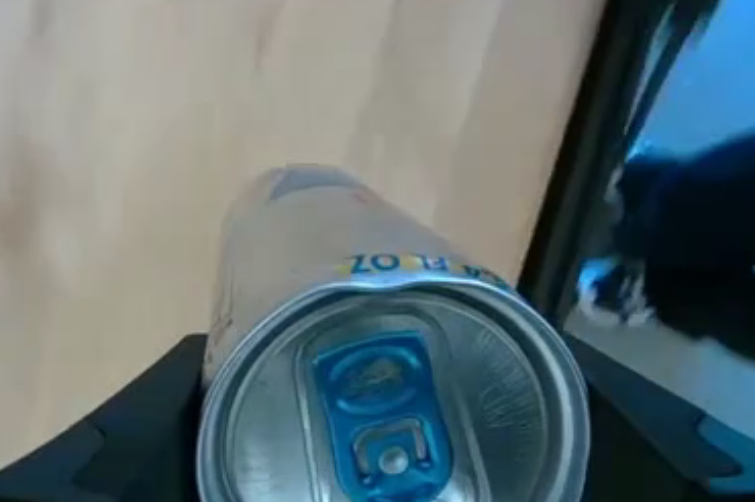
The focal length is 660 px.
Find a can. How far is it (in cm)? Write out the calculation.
Location: (392, 456)
Opposite edges: (207, 377), (586, 408)
Apparent span = √((586 - 207)² + (408 - 377)²) = 380 px
True span ≈ 4.4 cm
Depth = focal length · true span / apparent span = 660 · 4.4 / 380 = 7.6 cm
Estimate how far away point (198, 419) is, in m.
0.081
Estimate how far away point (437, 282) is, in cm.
7.7
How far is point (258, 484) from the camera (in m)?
0.082
